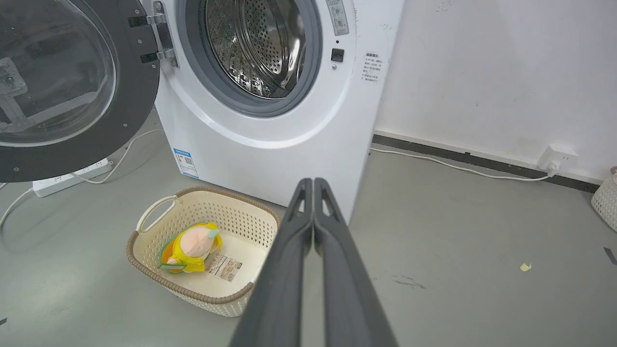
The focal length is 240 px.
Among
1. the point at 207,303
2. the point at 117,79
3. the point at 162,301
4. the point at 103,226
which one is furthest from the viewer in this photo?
the point at 103,226

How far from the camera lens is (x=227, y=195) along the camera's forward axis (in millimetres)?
607

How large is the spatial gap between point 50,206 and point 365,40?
3.504 feet

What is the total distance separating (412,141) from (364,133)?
647 mm

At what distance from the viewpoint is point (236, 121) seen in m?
0.623

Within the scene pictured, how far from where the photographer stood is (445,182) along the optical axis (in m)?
0.921

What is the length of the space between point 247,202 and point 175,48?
0.410m

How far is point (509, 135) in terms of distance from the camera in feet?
2.943

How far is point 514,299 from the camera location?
1.899 ft

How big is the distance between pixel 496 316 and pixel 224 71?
0.925 m

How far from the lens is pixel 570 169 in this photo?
2.824 feet

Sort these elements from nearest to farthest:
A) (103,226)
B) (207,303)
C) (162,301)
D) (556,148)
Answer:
(207,303) → (162,301) → (103,226) → (556,148)

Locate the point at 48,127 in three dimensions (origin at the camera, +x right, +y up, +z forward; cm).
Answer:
(-48.0, 7.9, 41.5)

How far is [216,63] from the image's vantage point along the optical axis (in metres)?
0.614

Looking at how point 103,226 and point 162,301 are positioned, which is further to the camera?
point 103,226

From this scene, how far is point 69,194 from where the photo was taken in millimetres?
791

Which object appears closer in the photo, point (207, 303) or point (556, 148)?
point (207, 303)

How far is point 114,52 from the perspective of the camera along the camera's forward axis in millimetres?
441

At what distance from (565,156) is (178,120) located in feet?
4.411

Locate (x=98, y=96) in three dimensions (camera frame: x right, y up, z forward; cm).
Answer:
(-42.2, 15.0, 46.4)

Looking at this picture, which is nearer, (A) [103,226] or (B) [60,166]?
(B) [60,166]

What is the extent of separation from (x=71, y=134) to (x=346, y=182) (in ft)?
1.876

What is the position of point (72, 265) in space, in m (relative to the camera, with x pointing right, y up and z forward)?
(-0.623, -0.254, 0.597)
